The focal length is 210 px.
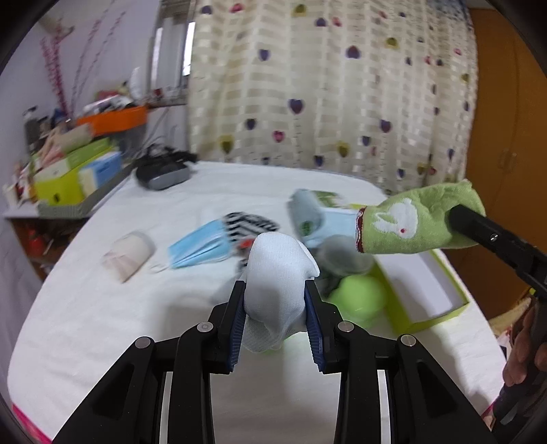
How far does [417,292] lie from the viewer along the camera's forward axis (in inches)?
10.52

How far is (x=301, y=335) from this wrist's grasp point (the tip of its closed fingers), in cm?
11.6

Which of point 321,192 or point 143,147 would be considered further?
point 143,147

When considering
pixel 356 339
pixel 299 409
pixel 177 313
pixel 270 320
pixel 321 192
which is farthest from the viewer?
pixel 321 192

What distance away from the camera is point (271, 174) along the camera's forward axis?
22.61 inches

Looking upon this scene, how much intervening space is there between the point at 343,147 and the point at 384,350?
873mm

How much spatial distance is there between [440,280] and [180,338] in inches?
15.60

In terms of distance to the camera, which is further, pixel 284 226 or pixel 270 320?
pixel 284 226

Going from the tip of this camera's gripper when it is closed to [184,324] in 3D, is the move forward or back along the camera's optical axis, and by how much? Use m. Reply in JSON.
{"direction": "forward", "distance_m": 0.071}

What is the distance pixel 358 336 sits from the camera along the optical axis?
0.228 feet

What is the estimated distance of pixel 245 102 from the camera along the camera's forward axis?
0.62 meters

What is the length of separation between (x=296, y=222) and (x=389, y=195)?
2.710 feet

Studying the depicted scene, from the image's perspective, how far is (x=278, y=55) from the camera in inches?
21.95

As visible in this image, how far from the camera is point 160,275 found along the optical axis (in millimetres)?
250

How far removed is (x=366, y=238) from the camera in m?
0.14

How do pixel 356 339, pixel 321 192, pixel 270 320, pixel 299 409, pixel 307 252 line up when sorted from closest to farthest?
pixel 356 339, pixel 270 320, pixel 307 252, pixel 299 409, pixel 321 192

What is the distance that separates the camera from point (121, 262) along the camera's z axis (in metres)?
0.21

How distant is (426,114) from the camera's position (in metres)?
0.68

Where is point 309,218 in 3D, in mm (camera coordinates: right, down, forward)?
(56, -21, 321)

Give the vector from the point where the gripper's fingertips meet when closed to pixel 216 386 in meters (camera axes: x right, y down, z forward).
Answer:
(-0.052, 0.109, 0.021)

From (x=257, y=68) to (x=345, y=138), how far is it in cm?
44.4

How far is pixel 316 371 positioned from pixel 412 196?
0.603ft

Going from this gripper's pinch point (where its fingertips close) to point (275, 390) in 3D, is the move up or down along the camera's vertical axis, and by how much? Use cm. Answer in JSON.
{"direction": "down", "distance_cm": 11.4}

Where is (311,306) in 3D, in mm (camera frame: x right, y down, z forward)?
(18, 35, 94)

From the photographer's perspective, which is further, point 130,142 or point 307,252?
point 130,142

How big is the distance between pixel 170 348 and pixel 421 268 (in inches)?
15.81

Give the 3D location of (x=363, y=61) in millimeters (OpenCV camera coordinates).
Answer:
(343, -647, 549)
